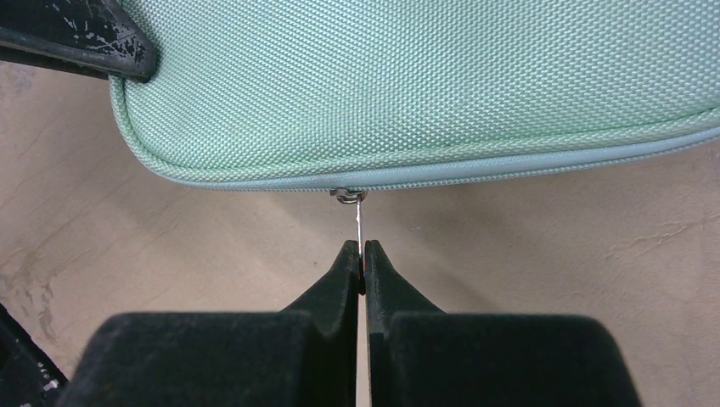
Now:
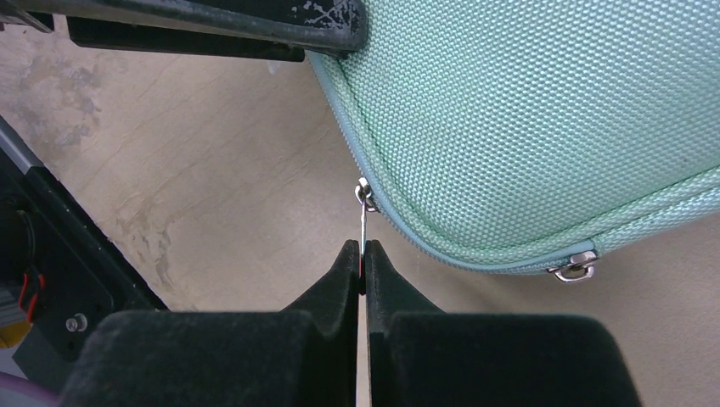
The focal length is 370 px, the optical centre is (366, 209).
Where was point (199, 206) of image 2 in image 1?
[80, 259]
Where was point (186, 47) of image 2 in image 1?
moved
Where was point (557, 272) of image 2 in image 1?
hidden
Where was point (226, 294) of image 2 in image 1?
hidden
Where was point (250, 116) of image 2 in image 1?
[124, 173]
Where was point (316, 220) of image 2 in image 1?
[186, 269]
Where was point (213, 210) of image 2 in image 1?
[93, 263]
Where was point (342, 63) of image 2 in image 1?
moved
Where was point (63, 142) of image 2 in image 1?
out of view
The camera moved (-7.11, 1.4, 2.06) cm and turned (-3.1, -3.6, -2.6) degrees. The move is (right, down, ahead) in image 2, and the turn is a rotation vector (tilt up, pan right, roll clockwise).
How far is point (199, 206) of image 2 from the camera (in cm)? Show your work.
Same point in image 1: (80, 259)
Lens distortion: small
With the camera's turn undone = (80, 259) rotated by (3.1, 3.6, 2.6) degrees = (115, 225)
Parallax in x = 115 − 199 = -84 px
Pixels from centre = 115 − 366 = -251 px
Depth = (focal length × move right − pixels from centre × move ahead) / parallax = (370 × (-7.11) − (-251) × 2.06) / (-84) = (-2630.7 − (-517.06)) / (-84) = -2113.64 / (-84) = 25.2 cm
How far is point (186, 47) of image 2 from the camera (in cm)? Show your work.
Same point in image 1: it moved, so can't triangulate
Estimated depth ≈ 12.9 cm
